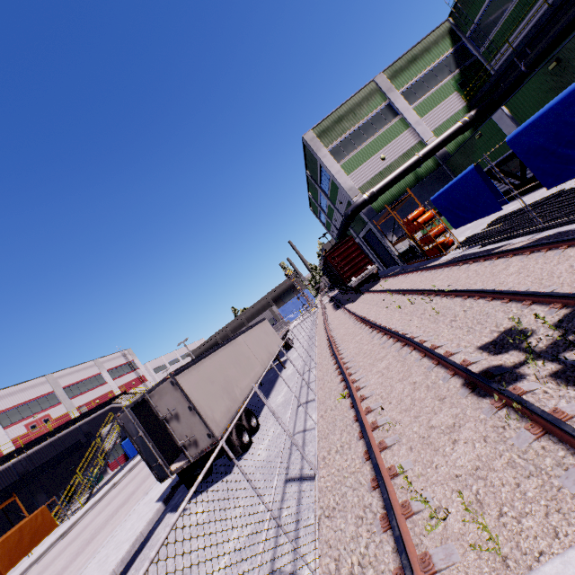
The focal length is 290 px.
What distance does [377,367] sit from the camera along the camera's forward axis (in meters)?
8.21

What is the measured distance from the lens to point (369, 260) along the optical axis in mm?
26094

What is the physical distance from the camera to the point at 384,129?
1025 inches

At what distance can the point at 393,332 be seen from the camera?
30.5ft

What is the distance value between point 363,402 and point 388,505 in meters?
3.39

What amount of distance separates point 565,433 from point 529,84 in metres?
20.1

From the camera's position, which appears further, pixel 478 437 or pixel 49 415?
pixel 49 415

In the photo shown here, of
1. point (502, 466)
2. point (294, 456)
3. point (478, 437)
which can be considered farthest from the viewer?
point (294, 456)

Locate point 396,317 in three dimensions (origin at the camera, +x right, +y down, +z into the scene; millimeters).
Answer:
(4488, 1237, 11820)

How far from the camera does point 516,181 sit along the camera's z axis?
20156 mm

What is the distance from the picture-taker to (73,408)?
37.3 metres

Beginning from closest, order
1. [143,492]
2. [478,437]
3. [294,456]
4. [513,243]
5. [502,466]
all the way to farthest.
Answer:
[502,466]
[478,437]
[294,456]
[513,243]
[143,492]

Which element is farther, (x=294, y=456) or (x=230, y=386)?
(x=230, y=386)

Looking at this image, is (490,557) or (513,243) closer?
(490,557)

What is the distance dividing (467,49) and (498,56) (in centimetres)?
282

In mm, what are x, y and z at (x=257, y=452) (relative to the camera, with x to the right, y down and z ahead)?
(-1048, 5739, 10008)

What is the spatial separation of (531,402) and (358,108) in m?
29.0

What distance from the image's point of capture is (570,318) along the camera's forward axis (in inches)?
184

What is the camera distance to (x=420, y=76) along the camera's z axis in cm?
2572

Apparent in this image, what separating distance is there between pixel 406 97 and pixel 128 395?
5437 cm

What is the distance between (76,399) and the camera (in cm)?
3878

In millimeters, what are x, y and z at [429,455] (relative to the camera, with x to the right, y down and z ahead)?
(2011, 2394, 4086)

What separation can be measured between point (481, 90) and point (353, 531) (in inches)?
1229
